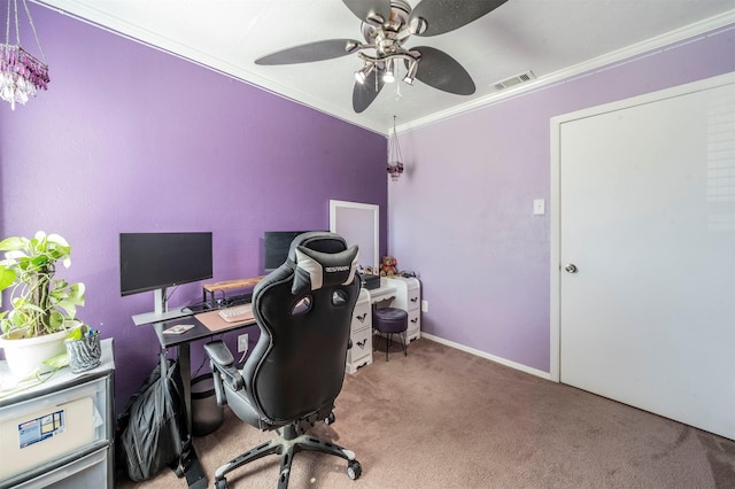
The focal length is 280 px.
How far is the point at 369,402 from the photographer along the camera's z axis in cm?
211

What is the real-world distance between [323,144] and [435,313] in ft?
7.27

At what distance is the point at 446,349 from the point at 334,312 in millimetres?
2155

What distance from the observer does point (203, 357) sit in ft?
6.94

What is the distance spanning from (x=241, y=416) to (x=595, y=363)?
2525 mm

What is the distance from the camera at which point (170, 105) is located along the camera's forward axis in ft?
6.39

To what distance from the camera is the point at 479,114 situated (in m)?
2.81

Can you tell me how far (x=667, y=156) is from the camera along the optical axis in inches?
74.4

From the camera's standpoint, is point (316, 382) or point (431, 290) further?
point (431, 290)

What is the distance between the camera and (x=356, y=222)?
3262 mm

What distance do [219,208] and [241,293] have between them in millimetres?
709

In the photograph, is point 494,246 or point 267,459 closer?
point 267,459

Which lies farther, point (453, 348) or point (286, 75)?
point (453, 348)

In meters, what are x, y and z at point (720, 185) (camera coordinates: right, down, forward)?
(2.16, -0.36, 1.73)

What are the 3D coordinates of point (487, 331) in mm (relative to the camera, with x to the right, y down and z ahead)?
(1192, 861, 2814)

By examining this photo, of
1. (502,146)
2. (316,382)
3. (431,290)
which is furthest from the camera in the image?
(431,290)

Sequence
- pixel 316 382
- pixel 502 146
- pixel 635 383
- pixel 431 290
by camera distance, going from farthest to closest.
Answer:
pixel 431 290 > pixel 502 146 > pixel 635 383 > pixel 316 382

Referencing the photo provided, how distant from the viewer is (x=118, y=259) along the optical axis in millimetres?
1625

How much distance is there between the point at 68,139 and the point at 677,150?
3730mm

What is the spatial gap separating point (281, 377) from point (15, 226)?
1.65 metres

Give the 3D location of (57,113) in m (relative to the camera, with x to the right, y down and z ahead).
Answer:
(-1.72, -0.73, 1.58)

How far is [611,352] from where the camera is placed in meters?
2.13

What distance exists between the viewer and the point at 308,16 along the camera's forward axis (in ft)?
5.52
